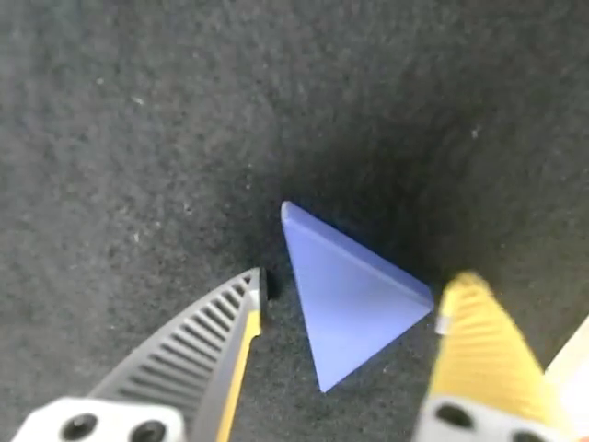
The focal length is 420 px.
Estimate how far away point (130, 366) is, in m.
0.086
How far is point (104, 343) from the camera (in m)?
0.122
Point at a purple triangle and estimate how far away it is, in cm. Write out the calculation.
Pixel: (350, 298)
Edges: (299, 298), (407, 273)
Size in pixels = √((407 - 299)² + (298 - 273)²) = 111 px
True size ≈ 2.8 cm
Depth = focal length × true size / size in pixels = 420 × 2.8 / 111 = 10.6 cm
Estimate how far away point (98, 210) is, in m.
0.099
